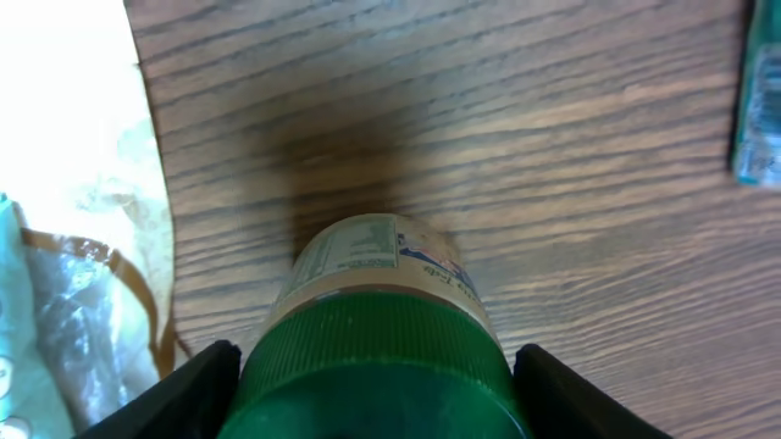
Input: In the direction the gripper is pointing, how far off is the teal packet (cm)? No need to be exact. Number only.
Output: 7
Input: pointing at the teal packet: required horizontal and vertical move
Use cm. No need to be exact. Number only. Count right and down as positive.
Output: (+13, -4)
